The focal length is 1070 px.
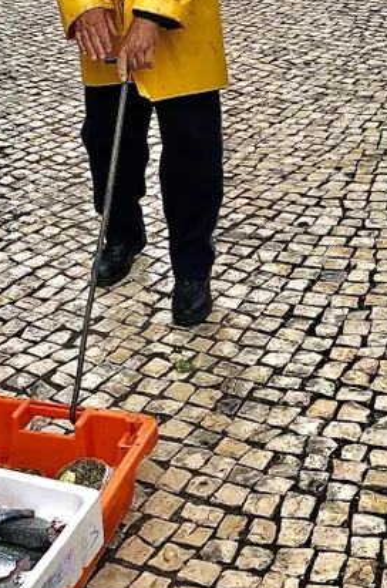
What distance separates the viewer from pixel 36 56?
6.47m

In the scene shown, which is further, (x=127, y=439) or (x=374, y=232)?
(x=374, y=232)

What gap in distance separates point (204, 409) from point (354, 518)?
1.99 feet

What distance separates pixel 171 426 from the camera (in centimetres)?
309

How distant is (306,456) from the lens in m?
2.95

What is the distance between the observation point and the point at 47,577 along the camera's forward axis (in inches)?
84.2

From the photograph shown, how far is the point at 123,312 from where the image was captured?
3.67 m

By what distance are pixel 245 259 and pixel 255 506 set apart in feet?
4.43

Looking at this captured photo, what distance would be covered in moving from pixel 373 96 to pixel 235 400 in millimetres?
2770

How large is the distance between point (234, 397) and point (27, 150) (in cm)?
230

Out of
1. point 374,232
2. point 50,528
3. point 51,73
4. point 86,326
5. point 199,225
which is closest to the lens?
point 50,528

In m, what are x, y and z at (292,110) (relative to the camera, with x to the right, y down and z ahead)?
(0.50, -0.92, 5.38)

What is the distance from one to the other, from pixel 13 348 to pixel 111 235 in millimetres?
594

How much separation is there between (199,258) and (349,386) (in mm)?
638

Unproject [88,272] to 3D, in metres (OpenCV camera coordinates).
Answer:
(-0.39, -0.08, 3.95)

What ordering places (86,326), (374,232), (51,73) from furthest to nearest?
(51,73) → (374,232) → (86,326)

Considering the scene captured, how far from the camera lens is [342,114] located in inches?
208

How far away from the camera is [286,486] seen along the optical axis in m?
2.85

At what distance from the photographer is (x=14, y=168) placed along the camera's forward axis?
16.0 feet

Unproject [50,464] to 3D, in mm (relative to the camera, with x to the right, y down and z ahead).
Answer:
(-366, 433, 2785)

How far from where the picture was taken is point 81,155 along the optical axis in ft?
16.3

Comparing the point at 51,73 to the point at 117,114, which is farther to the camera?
the point at 51,73

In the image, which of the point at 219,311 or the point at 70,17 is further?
the point at 219,311
